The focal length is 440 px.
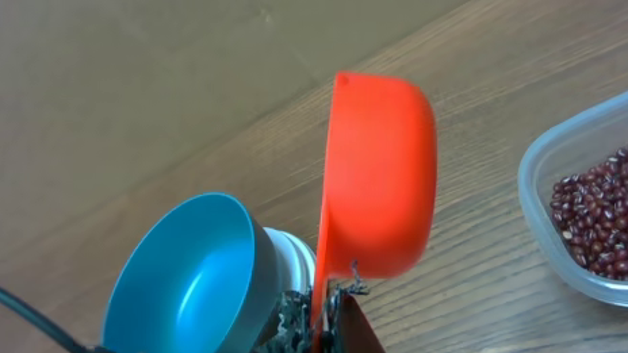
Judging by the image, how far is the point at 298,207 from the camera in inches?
18.86

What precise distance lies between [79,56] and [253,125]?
233 millimetres

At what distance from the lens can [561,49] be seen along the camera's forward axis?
38.9 cm

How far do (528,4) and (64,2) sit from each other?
1.676 feet

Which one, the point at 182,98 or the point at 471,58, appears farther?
the point at 182,98

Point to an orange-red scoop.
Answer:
[376,177]

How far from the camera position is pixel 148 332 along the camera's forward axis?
0.406 m

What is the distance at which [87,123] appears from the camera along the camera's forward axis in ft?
2.065

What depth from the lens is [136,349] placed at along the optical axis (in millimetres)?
388

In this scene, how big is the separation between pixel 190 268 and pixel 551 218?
0.323 m

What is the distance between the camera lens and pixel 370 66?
0.537 meters

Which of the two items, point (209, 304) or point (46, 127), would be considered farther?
point (46, 127)

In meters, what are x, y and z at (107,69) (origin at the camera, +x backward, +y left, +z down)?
(-0.564, 0.264, -0.137)

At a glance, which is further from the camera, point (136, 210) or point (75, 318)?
point (136, 210)

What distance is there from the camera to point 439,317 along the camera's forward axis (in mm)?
330

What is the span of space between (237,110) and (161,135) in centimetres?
12.4

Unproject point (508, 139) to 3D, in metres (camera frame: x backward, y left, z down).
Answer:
(-0.373, -0.168, -0.032)

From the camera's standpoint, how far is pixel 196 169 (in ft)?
2.116
